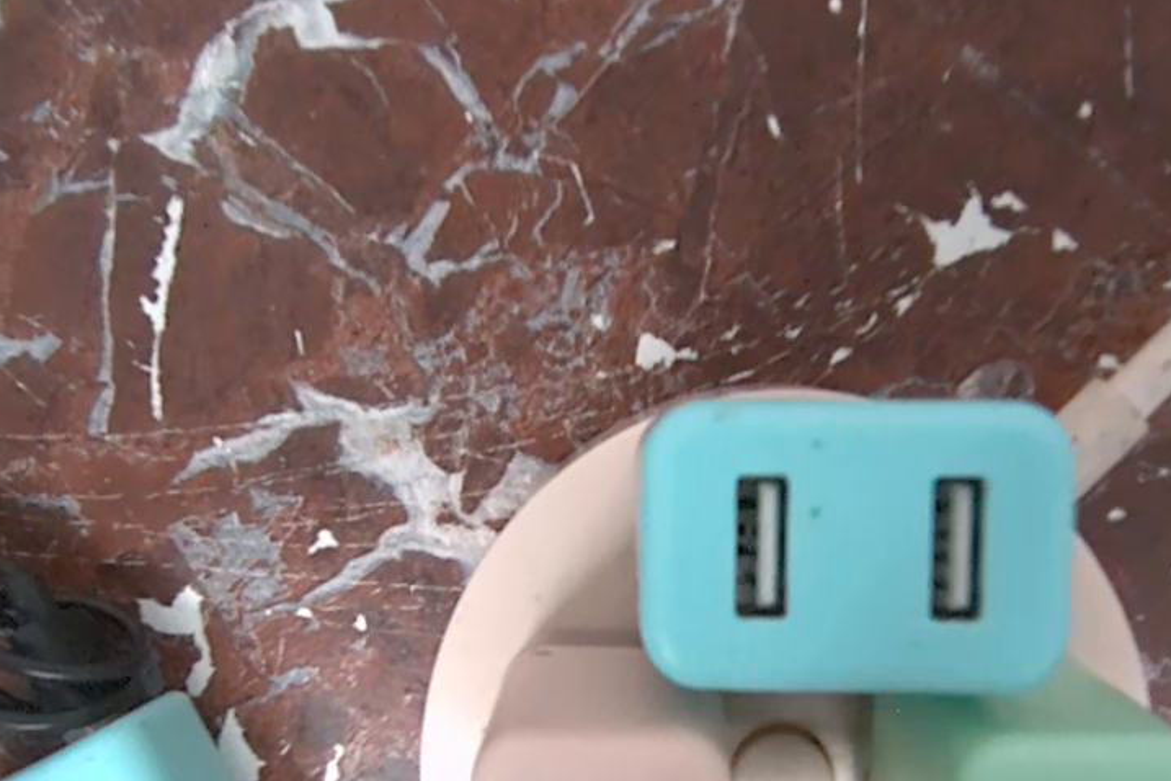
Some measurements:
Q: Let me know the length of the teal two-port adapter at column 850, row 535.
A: I make the teal two-port adapter at column 850, row 535 about 4 cm.
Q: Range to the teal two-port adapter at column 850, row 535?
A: Somewhere near 10 cm.
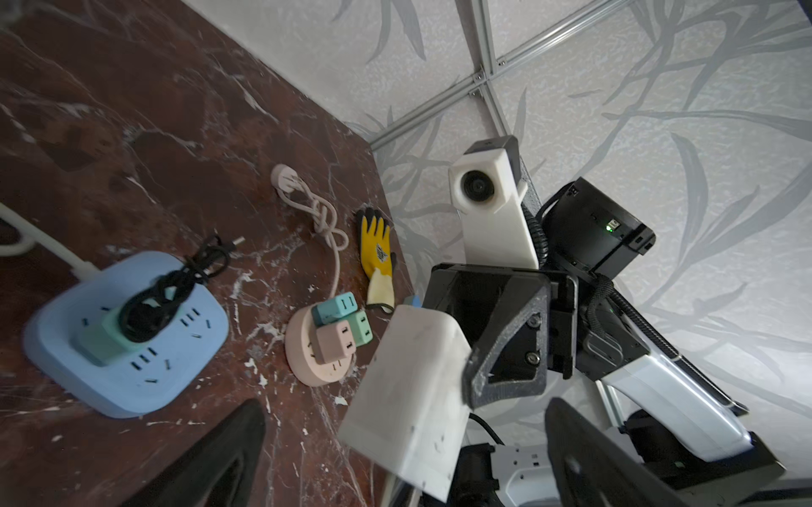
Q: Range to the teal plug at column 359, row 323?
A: Somewhere near 38 cm.
